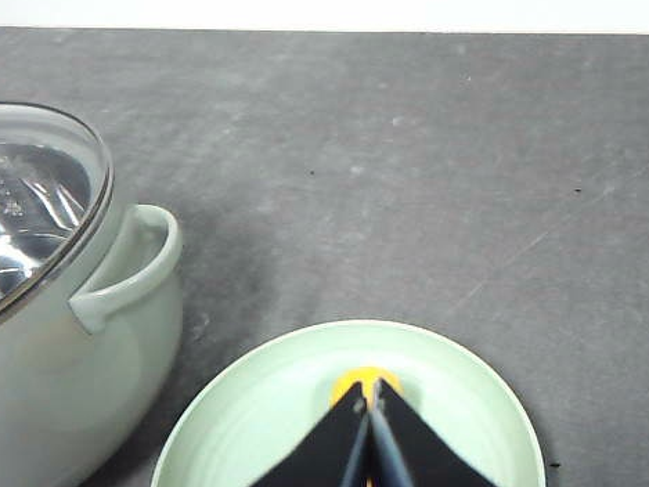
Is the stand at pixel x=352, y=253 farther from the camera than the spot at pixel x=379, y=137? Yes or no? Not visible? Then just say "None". None
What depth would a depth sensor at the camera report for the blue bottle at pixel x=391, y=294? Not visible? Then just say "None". None
Where in the image can you see the plate? Not visible? Then just say "None". x=264, y=418
Point to the steamer. Not visible? Then just say "None". x=14, y=321
Between the spot at pixel x=168, y=473 and the spot at pixel x=421, y=433, what's the distance? 26.9 cm
